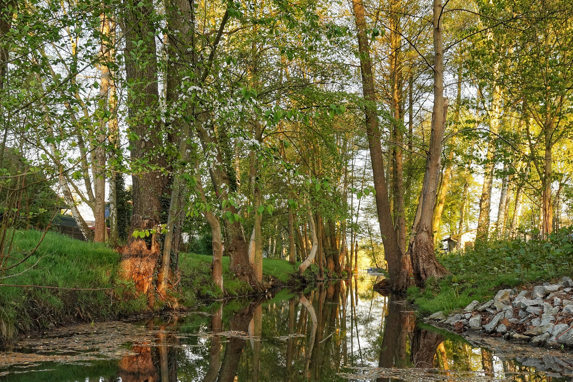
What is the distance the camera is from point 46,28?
4.94 meters

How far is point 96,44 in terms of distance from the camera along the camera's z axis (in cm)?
554

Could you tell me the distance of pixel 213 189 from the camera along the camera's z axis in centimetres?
565

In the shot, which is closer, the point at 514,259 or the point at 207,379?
the point at 207,379

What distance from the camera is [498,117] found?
14.1 meters

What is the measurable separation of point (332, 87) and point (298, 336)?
1039 centimetres

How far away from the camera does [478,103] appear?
14037 mm

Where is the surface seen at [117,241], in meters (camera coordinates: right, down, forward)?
(-4.45, 1.33, 12.64)

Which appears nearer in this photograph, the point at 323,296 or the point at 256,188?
the point at 256,188

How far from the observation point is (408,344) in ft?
21.5

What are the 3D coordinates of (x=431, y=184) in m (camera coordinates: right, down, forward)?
(3.56, -0.15, 11.74)

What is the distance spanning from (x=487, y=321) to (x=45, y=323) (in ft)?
22.9

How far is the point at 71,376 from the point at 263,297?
1199 centimetres

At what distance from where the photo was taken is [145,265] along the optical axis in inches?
405

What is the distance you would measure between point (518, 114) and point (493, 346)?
41.1 ft

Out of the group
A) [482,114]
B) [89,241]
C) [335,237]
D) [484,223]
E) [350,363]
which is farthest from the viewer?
[335,237]

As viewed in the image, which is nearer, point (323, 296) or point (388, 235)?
point (388, 235)

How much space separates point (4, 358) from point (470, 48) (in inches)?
487

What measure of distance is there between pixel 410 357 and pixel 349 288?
1716 cm

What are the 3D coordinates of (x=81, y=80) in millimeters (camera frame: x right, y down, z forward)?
(-2968, -1595, 7082)

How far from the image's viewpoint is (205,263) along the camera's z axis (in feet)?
52.8

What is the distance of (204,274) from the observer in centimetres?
1454

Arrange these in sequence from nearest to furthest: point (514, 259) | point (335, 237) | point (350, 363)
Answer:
point (350, 363)
point (514, 259)
point (335, 237)
